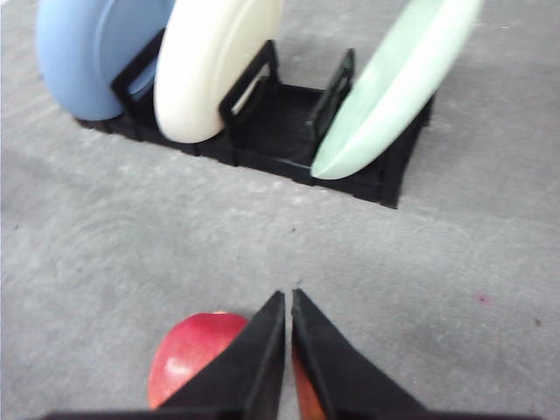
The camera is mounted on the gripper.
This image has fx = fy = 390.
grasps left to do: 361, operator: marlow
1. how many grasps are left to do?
there are 361 grasps left to do.
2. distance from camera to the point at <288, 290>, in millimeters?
323 millimeters
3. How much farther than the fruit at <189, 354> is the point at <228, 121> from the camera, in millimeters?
139 millimeters
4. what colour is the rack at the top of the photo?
the rack is black.
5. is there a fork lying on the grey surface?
no, there's no fork
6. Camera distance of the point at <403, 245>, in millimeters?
328 millimeters
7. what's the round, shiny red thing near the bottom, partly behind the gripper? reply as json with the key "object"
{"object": "apple"}
